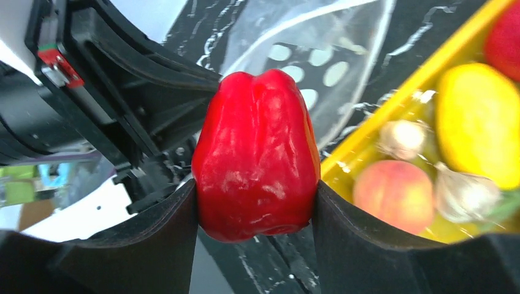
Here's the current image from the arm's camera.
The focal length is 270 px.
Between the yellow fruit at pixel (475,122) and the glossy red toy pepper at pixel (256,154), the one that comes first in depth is the glossy red toy pepper.
